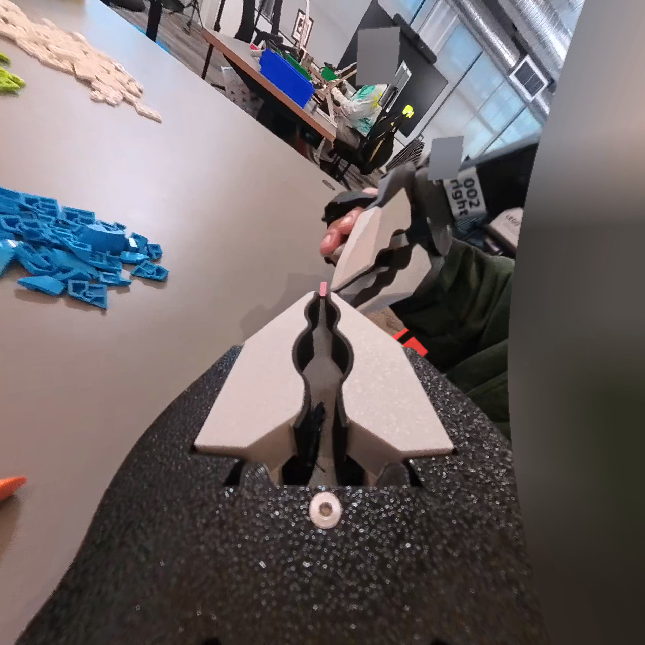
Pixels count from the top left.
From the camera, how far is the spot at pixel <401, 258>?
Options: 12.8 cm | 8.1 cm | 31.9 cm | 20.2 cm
20.2 cm
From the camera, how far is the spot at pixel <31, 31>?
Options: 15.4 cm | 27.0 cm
27.0 cm
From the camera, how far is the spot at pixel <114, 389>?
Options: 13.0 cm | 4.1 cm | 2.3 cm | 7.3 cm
13.0 cm
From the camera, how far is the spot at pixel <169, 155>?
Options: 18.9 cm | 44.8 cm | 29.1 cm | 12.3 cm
29.1 cm
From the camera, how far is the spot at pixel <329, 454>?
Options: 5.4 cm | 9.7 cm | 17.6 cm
17.6 cm
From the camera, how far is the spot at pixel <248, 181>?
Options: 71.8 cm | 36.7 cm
36.7 cm
